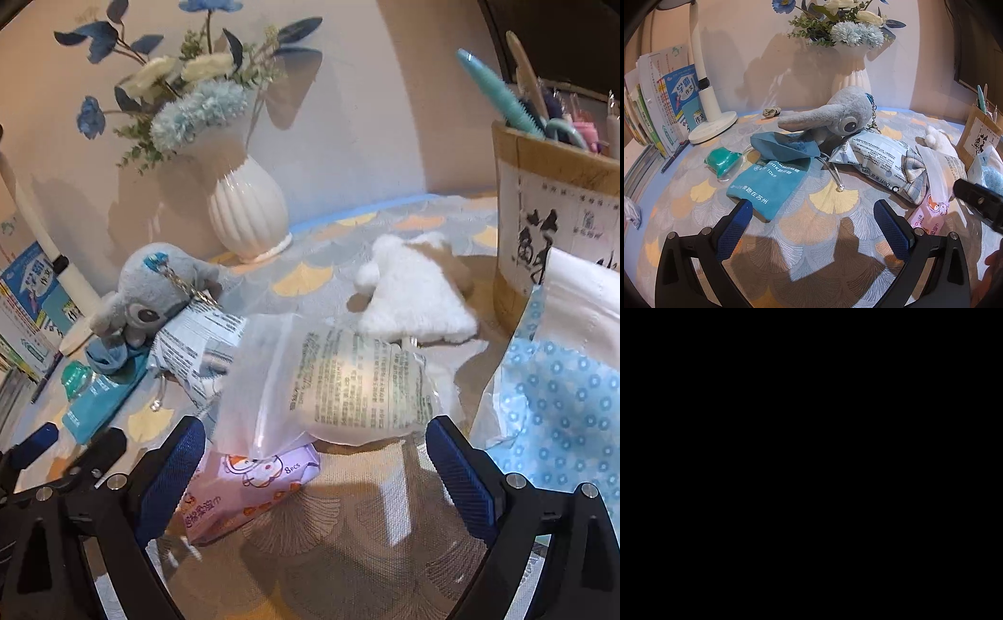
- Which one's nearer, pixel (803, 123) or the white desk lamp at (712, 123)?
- Closer: pixel (803, 123)
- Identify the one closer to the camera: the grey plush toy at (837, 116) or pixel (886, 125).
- The closer one is the grey plush toy at (837, 116).
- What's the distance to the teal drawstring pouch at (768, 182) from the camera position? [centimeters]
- The camera is 15.4 centimeters from the teal drawstring pouch at (768, 182).
